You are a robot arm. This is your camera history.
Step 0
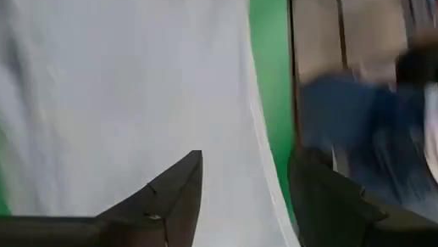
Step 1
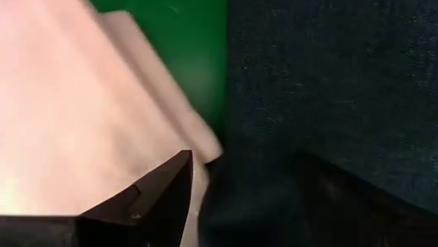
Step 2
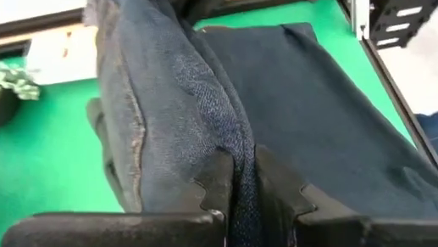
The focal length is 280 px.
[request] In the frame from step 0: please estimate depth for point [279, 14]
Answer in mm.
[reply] Approximately 348 millimetres.
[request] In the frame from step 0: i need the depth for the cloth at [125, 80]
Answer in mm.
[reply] Looks like 214 millimetres.
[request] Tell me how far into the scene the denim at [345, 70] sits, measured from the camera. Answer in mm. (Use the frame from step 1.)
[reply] It's 120 millimetres away.
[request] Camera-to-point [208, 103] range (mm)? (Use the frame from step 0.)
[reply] Roughly 265 millimetres from the viewpoint.
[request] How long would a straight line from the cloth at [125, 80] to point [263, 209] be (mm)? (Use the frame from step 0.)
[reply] That's roughly 190 millimetres.
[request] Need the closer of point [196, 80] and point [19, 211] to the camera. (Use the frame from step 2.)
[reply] That would be point [196, 80].
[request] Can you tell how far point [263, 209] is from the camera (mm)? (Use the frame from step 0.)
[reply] Depth: 292 millimetres.
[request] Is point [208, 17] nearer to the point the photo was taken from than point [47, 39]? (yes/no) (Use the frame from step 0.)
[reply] no
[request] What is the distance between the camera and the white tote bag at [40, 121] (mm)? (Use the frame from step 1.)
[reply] Approximately 110 millimetres.
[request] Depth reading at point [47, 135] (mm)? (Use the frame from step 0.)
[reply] Somewhere near 177 millimetres.
